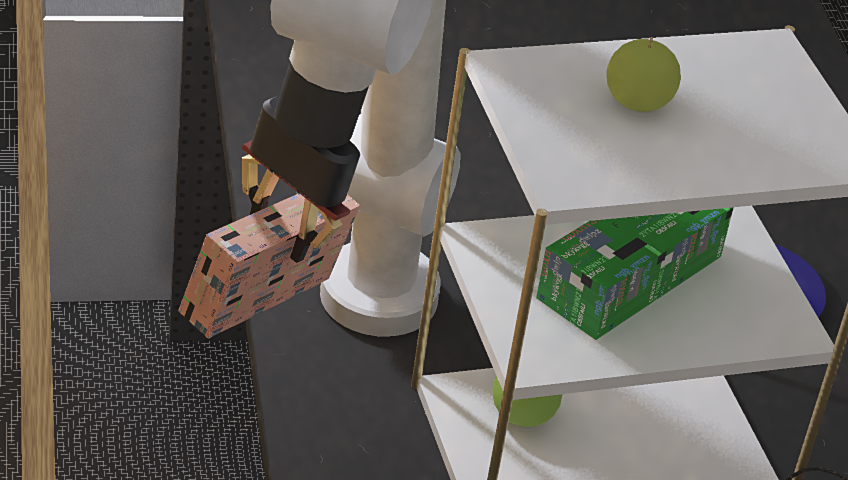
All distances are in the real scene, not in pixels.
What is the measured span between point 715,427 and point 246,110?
0.719 metres

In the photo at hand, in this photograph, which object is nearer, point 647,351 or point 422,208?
point 647,351

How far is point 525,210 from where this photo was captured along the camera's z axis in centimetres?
250.3

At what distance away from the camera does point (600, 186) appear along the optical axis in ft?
6.066

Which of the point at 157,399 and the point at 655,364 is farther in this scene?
the point at 157,399

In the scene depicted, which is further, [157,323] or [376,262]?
[157,323]

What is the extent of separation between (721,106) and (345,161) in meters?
0.355

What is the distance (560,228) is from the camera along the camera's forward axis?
2130 mm

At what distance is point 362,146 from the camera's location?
86.54 inches

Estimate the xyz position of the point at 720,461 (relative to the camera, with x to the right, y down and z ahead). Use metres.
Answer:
(0.303, 0.227, 2.200)

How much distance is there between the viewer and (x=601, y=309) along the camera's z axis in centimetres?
198.4

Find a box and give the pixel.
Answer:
[257, 265]

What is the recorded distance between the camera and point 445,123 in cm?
261.6

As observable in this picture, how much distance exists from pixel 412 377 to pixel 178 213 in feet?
3.573

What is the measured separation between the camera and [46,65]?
3.164m

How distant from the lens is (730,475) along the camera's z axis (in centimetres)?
218.7

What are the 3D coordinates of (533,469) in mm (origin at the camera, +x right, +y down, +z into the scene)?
(110, 231, 2163)

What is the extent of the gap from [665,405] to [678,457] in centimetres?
7.5
